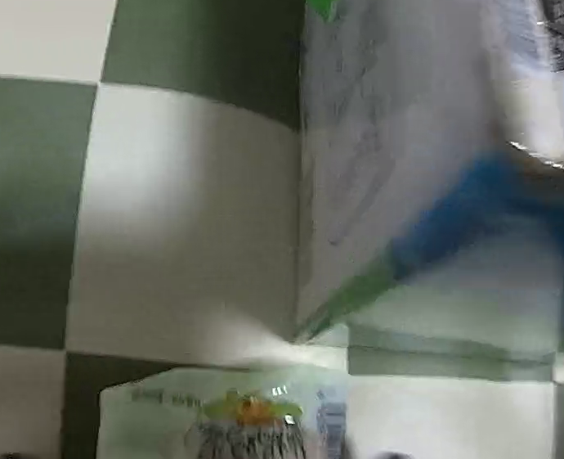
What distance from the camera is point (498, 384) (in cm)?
13.4

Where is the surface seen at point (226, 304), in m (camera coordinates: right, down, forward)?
(-0.013, 0.018, 0.117)

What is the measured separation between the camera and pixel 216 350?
4.48 inches

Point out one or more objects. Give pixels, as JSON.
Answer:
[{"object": "carton", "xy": [378, 134]}]

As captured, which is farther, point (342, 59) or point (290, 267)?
point (290, 267)

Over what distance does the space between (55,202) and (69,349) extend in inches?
1.41

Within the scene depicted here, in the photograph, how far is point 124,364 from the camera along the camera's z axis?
0.11 m

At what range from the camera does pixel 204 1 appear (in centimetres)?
14.1

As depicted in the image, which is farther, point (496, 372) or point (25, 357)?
point (496, 372)

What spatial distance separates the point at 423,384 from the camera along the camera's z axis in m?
0.13

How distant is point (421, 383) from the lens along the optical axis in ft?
0.42

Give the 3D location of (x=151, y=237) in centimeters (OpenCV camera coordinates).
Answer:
(-3.1, 0.2, 11.7)

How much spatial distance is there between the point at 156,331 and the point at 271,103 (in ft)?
0.22

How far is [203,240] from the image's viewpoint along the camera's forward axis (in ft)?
0.39

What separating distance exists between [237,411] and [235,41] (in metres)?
0.10

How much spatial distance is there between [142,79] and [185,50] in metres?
0.02

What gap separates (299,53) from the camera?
14.1cm

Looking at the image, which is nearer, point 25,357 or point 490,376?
point 25,357
